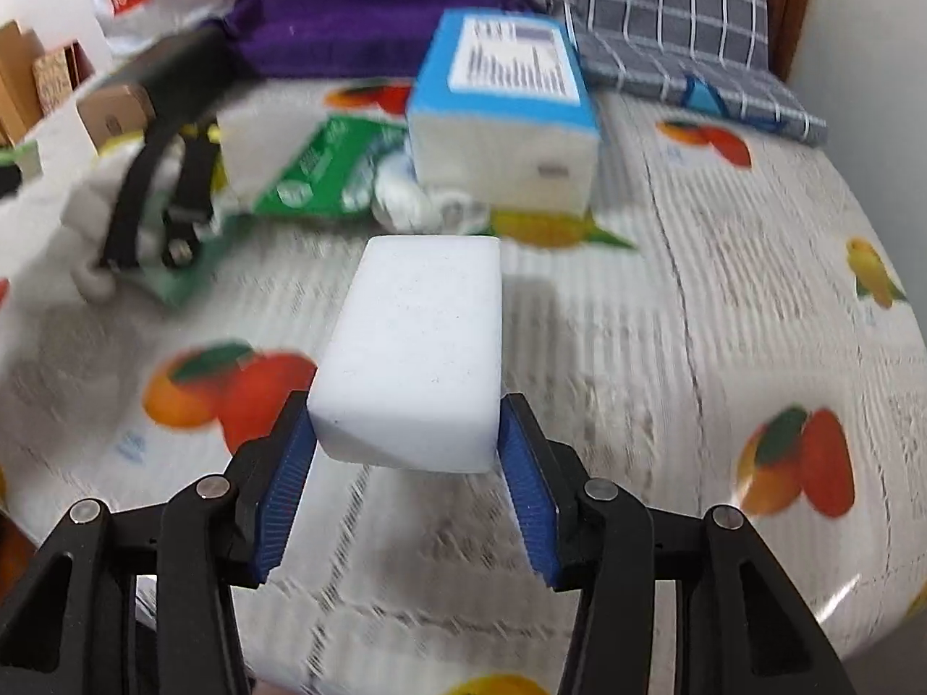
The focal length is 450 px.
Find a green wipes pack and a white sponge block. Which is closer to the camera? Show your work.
Green wipes pack: at (326, 167), depth ≈ 22.7 cm
White sponge block: at (420, 355), depth ≈ 11.3 cm
Comparison: 11.3 < 22.7
Answer: white sponge block
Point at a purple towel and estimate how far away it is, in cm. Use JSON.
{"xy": [370, 22], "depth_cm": 42.1}
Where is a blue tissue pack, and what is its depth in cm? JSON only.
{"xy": [507, 102], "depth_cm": 18.7}
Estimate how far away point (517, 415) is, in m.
0.100
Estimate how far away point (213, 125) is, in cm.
25.4
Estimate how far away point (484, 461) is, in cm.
10.7
